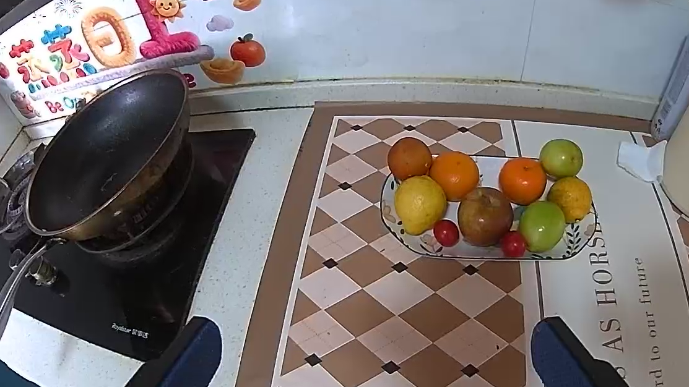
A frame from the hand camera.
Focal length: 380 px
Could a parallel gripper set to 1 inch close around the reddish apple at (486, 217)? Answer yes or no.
No.

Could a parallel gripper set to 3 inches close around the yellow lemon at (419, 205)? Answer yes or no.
Yes.

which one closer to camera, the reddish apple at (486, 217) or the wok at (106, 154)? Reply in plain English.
Of the two, the reddish apple at (486, 217) and the wok at (106, 154), the one nearest the camera is the reddish apple.

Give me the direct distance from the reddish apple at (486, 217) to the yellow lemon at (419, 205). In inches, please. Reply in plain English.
The vector from the reddish apple at (486, 217) to the yellow lemon at (419, 205) has a length of 3.0 inches.

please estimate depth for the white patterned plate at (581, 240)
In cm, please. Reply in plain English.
The camera sees the white patterned plate at (581, 240) at a depth of 41.0 centimetres.

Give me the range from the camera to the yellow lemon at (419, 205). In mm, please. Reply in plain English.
Looking through the camera, the yellow lemon at (419, 205) is about 419 millimetres away.

